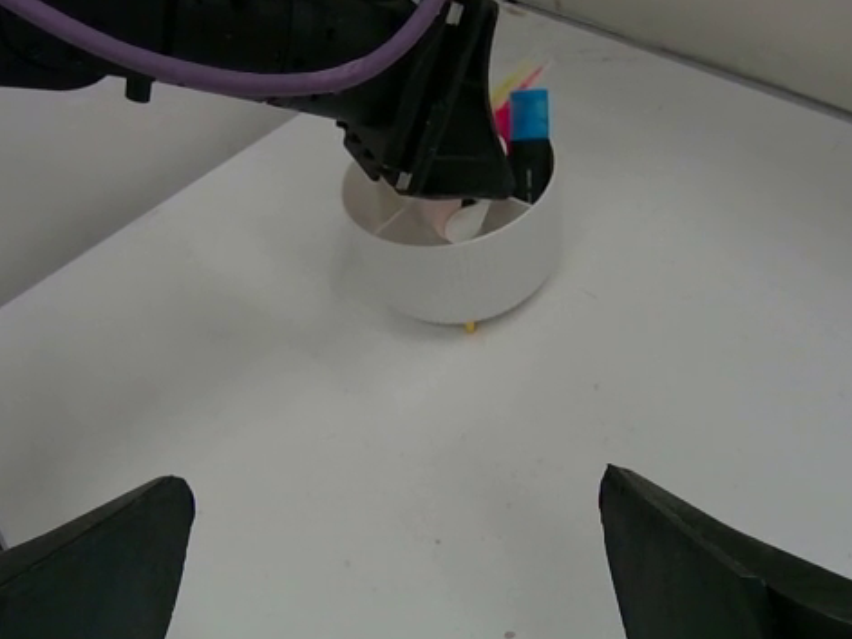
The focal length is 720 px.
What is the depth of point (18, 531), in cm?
49.2
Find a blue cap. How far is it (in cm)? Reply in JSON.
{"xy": [530, 102], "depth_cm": 46.8}
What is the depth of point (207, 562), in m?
0.451
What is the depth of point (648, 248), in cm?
53.4
